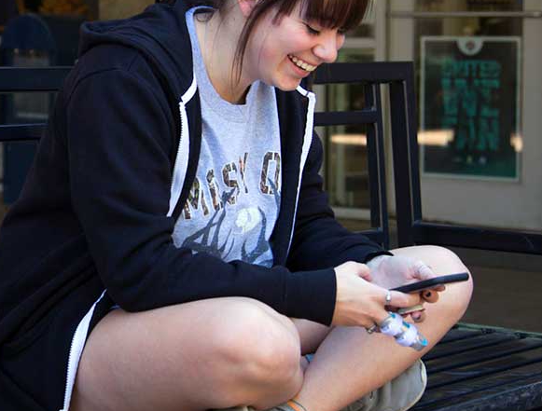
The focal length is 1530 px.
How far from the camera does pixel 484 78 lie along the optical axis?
941 centimetres

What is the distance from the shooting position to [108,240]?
2528 millimetres

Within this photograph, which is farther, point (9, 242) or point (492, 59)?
point (492, 59)

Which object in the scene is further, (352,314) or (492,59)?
(492,59)

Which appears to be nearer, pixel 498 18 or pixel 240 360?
pixel 240 360

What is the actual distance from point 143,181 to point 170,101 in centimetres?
19

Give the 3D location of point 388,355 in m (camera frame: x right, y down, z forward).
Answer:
(0.21, 0.27, 2.78)

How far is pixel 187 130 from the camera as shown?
106 inches

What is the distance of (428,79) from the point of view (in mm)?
9633

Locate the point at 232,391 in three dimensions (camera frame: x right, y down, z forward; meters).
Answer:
(-0.06, 0.30, 2.48)

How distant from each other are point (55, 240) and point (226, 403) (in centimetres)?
45

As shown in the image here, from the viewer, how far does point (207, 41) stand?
2.81m

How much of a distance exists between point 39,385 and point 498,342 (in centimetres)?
147

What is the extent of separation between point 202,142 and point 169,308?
40 centimetres

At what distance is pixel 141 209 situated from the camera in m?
2.55

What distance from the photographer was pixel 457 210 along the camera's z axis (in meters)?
9.57

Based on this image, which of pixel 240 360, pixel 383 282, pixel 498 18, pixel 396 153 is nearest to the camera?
pixel 240 360

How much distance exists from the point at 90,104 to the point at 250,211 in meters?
0.50

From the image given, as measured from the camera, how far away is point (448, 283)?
9.54 ft

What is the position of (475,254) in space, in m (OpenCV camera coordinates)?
(1.13, 0.27, 8.52)

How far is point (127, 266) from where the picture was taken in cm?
252

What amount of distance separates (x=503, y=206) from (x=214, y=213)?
22.0 ft

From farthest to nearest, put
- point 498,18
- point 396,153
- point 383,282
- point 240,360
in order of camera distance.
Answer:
point 498,18
point 396,153
point 383,282
point 240,360
